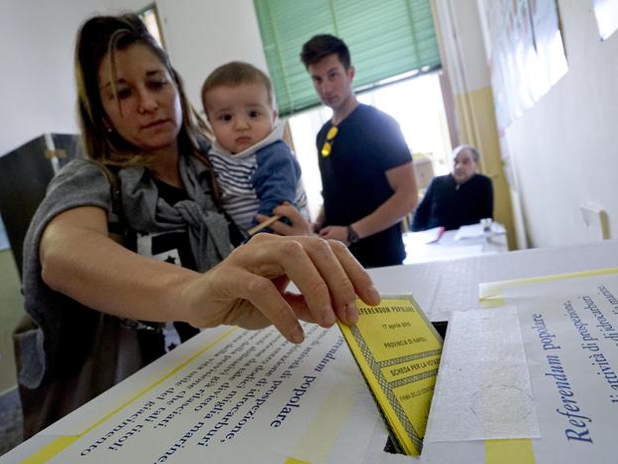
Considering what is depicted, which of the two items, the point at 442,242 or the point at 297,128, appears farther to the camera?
the point at 297,128

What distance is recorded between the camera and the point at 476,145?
10.0ft

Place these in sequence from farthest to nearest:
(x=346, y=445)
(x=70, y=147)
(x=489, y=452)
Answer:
(x=70, y=147) → (x=346, y=445) → (x=489, y=452)

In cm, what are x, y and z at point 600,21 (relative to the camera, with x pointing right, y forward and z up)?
(42, 59, 31)

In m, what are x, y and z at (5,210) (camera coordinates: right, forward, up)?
(-1.72, 2.20, 0.12)

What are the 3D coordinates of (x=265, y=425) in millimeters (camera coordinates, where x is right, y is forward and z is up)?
(-33, 294, -144)

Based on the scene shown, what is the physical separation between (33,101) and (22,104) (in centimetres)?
8

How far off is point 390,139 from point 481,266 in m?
0.76

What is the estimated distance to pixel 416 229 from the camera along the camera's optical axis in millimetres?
3095

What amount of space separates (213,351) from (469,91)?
3046mm

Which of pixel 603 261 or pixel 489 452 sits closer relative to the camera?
pixel 489 452

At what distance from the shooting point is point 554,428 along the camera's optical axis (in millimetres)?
224

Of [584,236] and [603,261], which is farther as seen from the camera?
[584,236]

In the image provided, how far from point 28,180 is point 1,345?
0.99 m

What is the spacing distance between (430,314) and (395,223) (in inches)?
35.2

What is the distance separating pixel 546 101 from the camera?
1101mm

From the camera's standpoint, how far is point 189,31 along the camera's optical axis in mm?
3339

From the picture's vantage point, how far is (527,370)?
285 millimetres

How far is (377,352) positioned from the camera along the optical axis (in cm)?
30

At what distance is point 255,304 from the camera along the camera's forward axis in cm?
37

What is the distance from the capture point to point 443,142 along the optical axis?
3313 mm

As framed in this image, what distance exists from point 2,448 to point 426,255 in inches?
87.9

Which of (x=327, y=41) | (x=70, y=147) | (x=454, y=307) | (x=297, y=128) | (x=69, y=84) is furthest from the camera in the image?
(x=297, y=128)
